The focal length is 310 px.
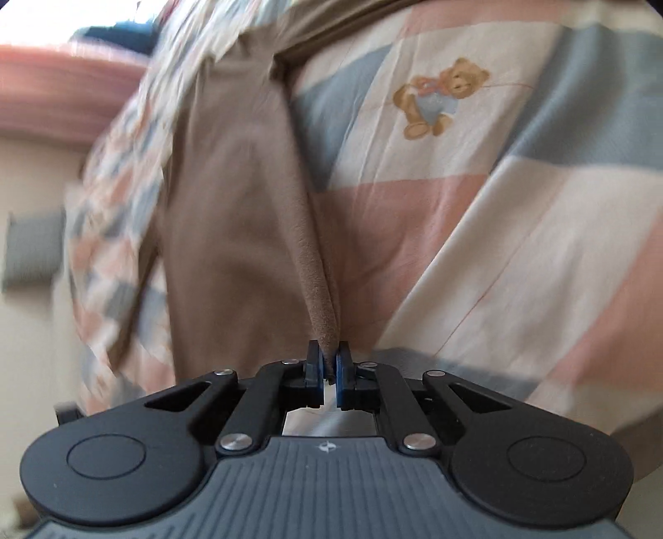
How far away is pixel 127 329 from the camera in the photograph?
0.626 meters

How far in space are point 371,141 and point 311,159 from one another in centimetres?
6.5

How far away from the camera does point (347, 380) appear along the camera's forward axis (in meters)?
0.099

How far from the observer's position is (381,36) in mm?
221

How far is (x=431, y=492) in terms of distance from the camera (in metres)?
0.043

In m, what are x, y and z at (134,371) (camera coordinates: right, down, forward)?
(-0.484, 0.209, 0.613)

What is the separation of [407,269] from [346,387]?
0.129m

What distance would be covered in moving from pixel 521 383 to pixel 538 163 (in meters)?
0.132

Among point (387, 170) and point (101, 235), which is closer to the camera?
point (387, 170)

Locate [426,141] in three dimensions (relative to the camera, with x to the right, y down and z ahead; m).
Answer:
(0.067, -0.104, 0.200)

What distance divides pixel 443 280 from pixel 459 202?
0.053m

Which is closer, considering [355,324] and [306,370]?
[306,370]

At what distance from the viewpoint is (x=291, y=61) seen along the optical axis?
294 millimetres

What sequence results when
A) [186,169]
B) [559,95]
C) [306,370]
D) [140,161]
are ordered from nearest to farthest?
[306,370]
[559,95]
[186,169]
[140,161]

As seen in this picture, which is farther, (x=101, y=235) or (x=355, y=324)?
(x=101, y=235)

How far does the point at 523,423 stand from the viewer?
0.058m

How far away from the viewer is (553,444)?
0.049 meters

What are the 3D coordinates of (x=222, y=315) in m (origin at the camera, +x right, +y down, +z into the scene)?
(-0.123, 0.034, 0.323)

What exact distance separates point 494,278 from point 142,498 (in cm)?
18.8

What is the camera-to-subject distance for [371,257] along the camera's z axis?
22.7 centimetres

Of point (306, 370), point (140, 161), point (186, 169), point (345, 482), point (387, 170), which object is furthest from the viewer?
point (140, 161)

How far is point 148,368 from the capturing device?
558mm
